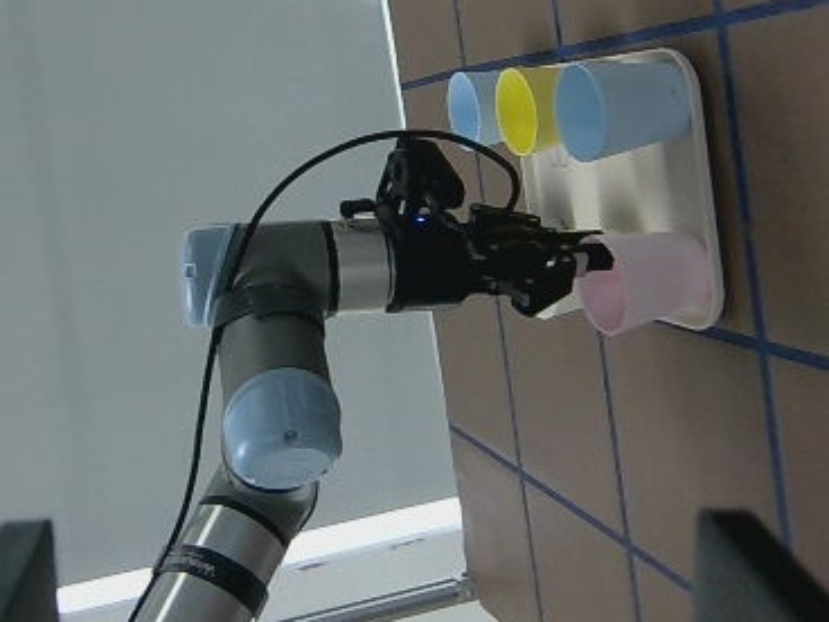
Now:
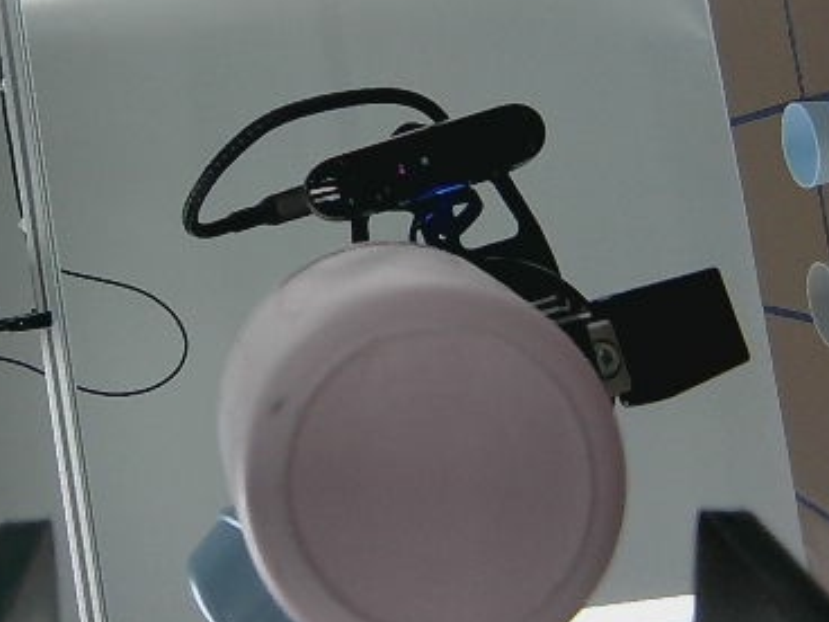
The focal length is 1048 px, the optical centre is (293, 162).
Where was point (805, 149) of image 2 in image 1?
[467, 114]
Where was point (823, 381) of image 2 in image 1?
[474, 322]
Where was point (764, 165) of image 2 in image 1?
[430, 127]
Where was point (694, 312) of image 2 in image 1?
moved
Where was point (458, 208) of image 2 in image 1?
moved
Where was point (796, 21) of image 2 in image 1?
out of view
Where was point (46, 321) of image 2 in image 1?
out of view
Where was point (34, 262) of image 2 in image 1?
out of view
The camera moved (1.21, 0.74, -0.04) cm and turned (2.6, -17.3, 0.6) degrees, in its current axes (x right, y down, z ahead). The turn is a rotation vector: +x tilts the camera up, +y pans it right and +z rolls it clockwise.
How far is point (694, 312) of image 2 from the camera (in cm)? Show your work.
Same point in image 1: it moved, so can't triangulate
Depth: about 30.5 cm
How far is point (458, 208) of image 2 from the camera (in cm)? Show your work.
Same point in image 1: it moved, so can't triangulate
Depth: about 41.8 cm
